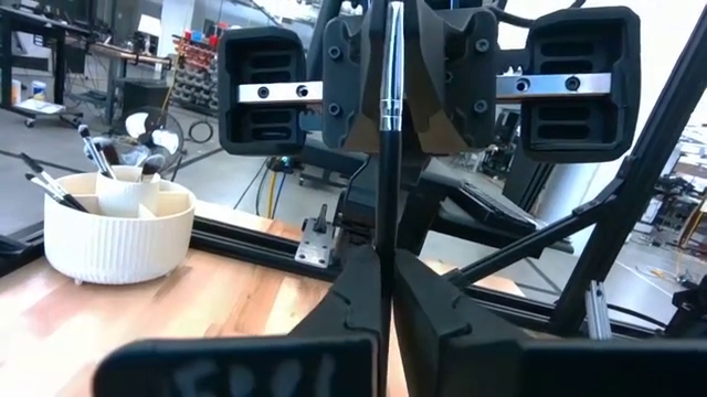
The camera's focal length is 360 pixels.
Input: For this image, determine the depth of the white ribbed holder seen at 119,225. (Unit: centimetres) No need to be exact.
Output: 36 cm
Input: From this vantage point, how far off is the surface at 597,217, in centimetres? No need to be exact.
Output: 51 cm
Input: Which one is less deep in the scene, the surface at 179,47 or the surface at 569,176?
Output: the surface at 569,176
